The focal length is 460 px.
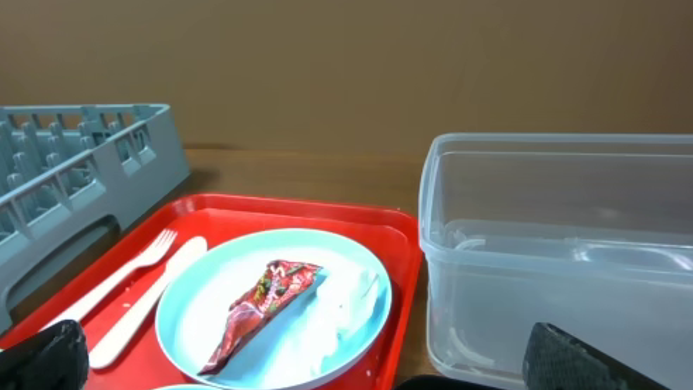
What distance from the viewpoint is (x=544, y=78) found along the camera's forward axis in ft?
1.796

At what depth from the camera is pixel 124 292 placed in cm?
40.1

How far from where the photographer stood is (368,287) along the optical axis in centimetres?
37.7

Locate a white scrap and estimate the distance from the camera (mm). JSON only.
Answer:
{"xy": [351, 293], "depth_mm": 380}

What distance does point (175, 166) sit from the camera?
592 millimetres

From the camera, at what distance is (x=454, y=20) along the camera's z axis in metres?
0.540

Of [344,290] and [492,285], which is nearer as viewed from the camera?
[492,285]

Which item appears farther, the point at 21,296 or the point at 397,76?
the point at 397,76

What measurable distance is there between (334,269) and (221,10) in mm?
404

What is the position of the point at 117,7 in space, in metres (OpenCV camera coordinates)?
(-0.338, -0.277, 0.635)

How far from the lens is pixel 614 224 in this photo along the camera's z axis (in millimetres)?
413

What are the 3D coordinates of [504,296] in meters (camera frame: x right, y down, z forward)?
(0.087, 0.056, 0.264)

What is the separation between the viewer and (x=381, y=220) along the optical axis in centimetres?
47.5

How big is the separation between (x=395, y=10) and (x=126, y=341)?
0.457 metres

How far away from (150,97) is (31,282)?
380 millimetres

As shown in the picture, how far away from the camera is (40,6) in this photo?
2.183ft

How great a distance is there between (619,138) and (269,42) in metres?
0.424

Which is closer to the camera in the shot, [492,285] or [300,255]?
[492,285]
